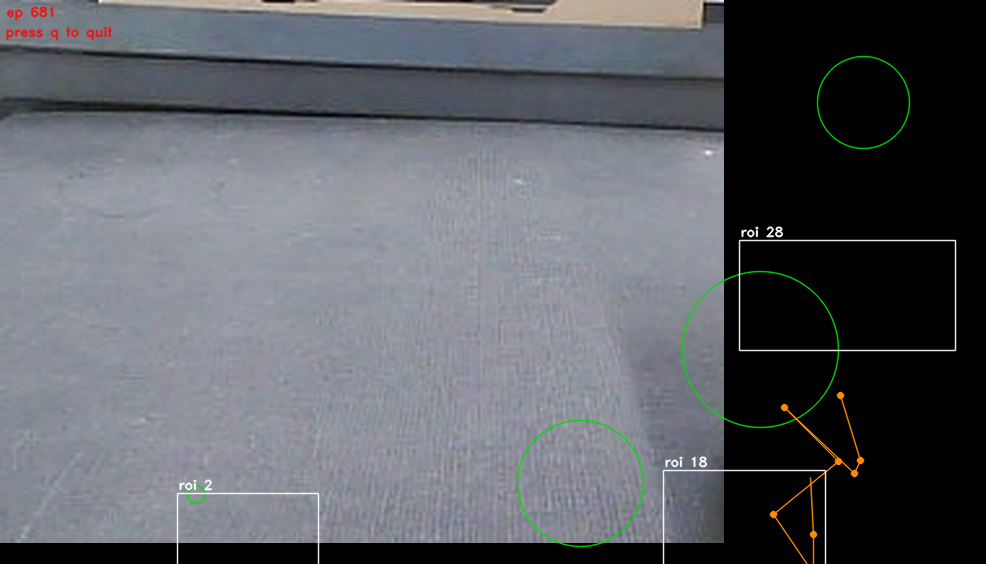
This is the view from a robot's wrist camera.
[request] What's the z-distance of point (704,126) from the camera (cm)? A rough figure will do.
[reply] 107 centimetres
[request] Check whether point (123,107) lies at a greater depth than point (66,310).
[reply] yes
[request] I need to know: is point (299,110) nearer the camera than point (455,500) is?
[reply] no
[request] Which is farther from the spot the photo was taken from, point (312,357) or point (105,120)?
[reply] point (105,120)
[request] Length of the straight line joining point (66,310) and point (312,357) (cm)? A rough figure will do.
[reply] 14 centimetres
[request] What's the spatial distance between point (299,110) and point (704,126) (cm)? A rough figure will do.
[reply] 34 centimetres
